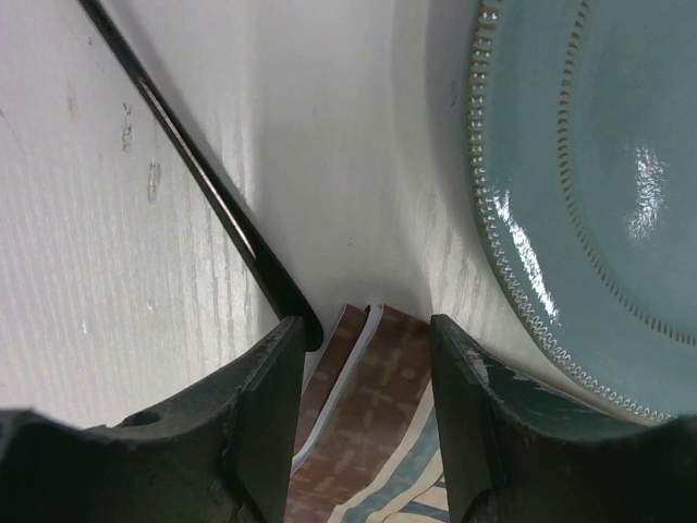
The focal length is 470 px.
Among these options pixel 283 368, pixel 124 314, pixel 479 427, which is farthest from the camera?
pixel 124 314

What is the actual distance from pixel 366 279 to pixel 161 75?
8.2 cm

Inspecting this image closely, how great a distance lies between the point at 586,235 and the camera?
136 millimetres

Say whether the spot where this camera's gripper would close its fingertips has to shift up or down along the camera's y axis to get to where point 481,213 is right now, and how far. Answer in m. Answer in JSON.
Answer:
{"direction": "up", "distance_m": 0.032}

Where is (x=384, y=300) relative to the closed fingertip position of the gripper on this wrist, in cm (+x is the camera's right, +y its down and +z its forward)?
(0.6, -0.6, 0.4)

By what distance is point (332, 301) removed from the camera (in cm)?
15.2

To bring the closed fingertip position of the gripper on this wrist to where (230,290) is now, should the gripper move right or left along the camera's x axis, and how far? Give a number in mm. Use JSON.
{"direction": "left", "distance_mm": 43}

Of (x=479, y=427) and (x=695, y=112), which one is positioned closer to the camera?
(x=479, y=427)

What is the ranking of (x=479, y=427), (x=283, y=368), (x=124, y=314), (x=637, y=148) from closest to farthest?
(x=479, y=427), (x=283, y=368), (x=637, y=148), (x=124, y=314)

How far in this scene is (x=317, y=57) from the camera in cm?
12.8

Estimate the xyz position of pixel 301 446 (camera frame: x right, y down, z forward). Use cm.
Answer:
(-1.5, 6.1, 15.5)

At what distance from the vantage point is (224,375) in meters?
0.095

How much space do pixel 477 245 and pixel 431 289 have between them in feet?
0.066

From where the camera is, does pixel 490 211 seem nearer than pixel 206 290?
Yes

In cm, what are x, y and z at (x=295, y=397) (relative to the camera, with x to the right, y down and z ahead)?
(-1.4, 3.6, 12.7)

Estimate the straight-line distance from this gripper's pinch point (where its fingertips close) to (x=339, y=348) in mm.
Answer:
12

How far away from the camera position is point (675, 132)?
0.427 ft

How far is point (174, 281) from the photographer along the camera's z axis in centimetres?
14.9

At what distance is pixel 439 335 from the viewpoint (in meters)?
0.125

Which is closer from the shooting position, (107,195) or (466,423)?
(466,423)

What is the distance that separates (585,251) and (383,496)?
10.9 cm

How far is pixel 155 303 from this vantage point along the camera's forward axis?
151 mm

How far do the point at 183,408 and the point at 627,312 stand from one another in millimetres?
132

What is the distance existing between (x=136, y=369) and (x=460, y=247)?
0.372ft

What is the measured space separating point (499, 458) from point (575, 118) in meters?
0.099

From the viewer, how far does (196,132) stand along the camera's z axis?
13.4 centimetres

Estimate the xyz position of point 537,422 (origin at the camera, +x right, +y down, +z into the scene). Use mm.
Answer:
(27, 23, 66)
